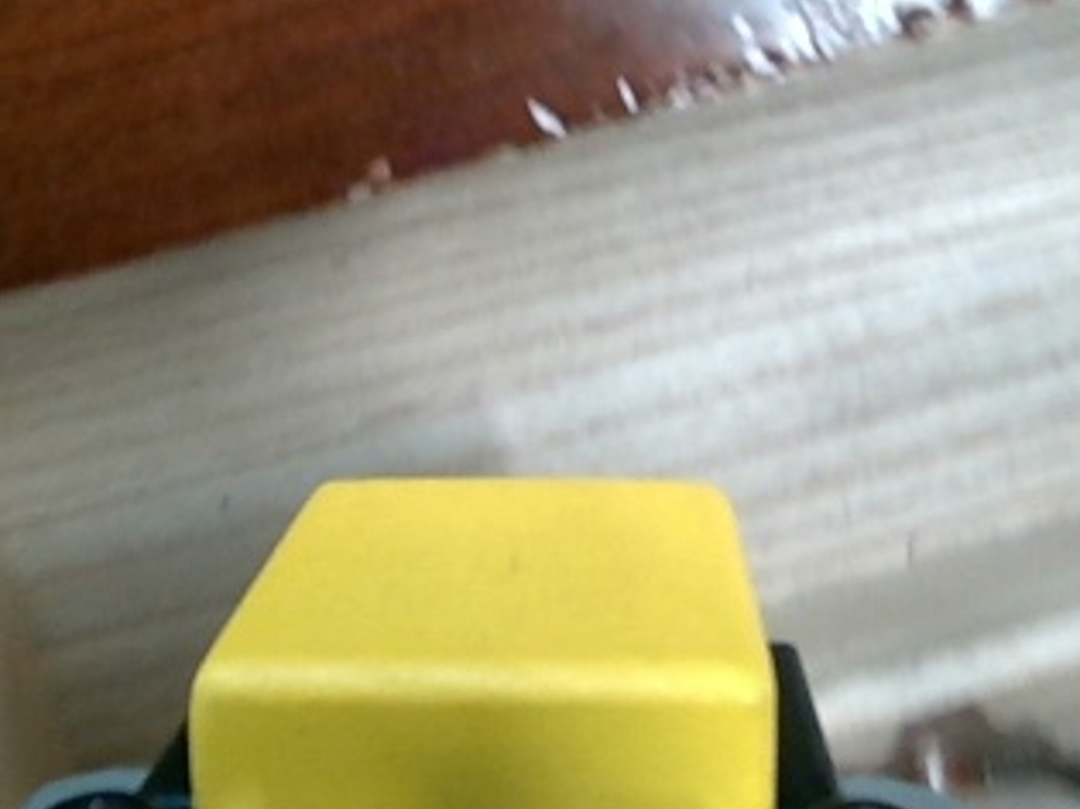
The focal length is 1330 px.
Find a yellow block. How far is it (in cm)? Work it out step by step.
Pixel: (485, 731)
Endpoints: (193, 764), (773, 764)
Size in the image = 773 − 193 = 580 px
Actual size ≈ 5.0 cm
Depth = focal length × actual size ÷ size in the image = 1330 × 5.0 ÷ 580 = 11.5 cm
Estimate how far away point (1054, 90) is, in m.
0.26
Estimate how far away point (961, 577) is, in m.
0.26
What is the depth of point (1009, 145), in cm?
25.9
